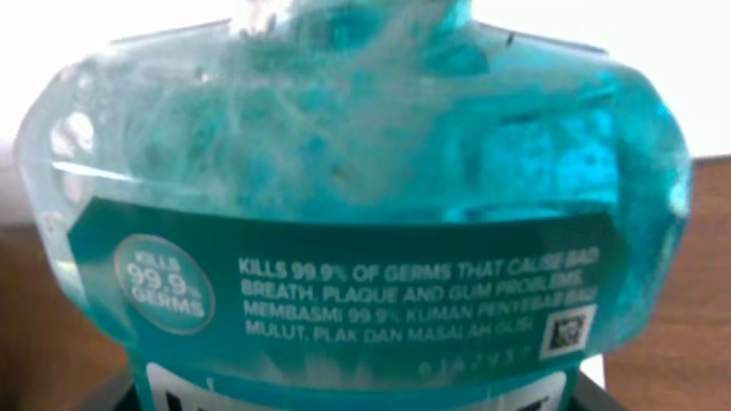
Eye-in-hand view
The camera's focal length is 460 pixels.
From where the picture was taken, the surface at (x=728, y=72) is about 21.2 cm away.
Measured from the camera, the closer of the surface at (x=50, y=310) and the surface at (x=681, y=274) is the surface at (x=681, y=274).
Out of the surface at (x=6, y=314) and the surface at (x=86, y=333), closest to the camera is the surface at (x=86, y=333).
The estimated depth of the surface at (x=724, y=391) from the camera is 21.4 cm.
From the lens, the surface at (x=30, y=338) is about 50.6 cm away.
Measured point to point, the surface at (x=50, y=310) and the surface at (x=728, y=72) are 62.5 cm apart.
